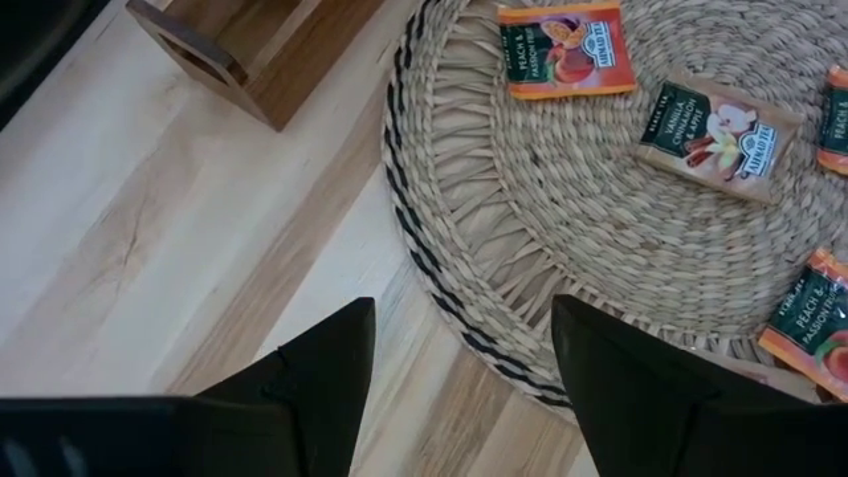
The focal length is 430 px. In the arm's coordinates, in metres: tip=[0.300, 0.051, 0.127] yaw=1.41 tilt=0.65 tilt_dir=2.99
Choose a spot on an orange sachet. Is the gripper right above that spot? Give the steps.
Orange sachet: pixel (566, 58)
Where the gripper would land: (447, 349)
Error right in the image ≈ 0.073 m
Error up in the image ≈ 0.168 m
Image right, in the arm's axes = (cos(yaw), sin(yaw)) = (cos(1.41), sin(1.41)) = (0.160, 0.987)
Image up, in the arm's axes = (-sin(yaw), cos(yaw)) = (-0.987, 0.160)
Move = error right × image right + error up × image up = 0.073 × (0.160, 0.987) + 0.168 × (-0.987, 0.160) = (-0.154, 0.099) m
Target = tip + move = (0.300, 0.051) + (-0.154, 0.099) = (0.146, 0.150) m
Distance to move = √((-0.154)² + 0.099²) = 0.183 m
Lined up (within 0.02 m)? 0.183 ≥ 0.02, so no
